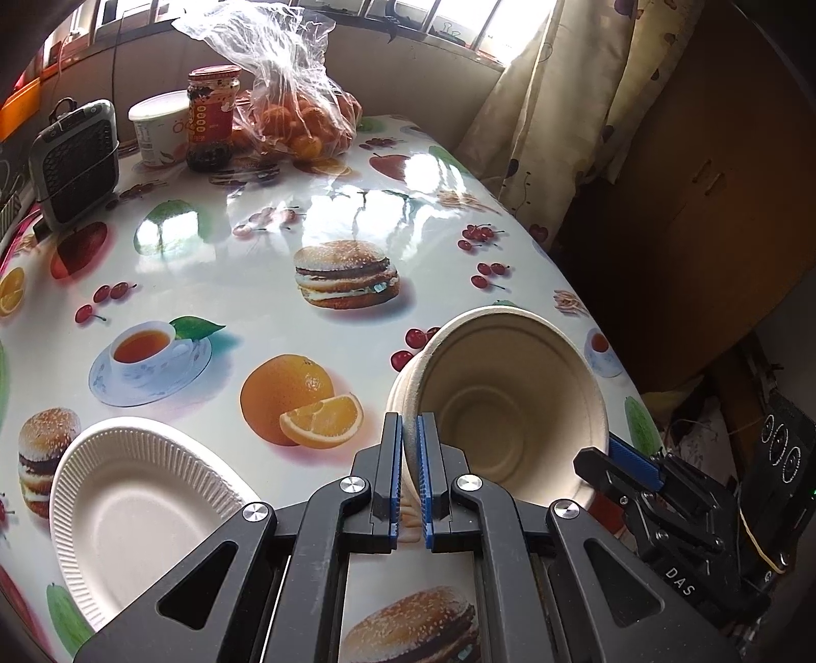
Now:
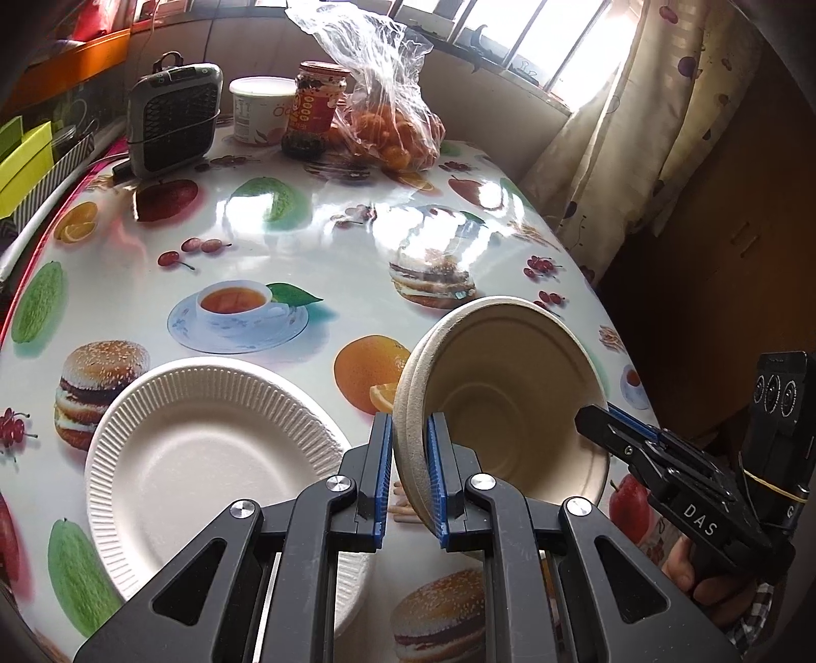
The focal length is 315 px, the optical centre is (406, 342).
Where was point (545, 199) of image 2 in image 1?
[486, 161]
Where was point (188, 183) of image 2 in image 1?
[99, 226]
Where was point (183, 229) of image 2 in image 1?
[95, 278]
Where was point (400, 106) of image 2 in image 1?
[303, 92]
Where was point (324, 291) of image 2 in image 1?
[226, 317]
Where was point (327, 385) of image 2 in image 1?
[234, 421]
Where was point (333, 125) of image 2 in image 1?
[236, 128]
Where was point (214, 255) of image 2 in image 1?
[122, 300]
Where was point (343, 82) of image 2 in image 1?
[235, 82]
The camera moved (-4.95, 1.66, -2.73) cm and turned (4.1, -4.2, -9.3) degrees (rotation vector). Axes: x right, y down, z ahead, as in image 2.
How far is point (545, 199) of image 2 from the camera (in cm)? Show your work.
Match in image 1: (486, 161)
Lens distortion: too large to triangulate
Depth by eye ≈ 70.6 cm
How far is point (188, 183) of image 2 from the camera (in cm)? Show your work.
Match in image 1: (99, 226)
Lens distortion: too large to triangulate
Depth by eye ≈ 25.8 cm
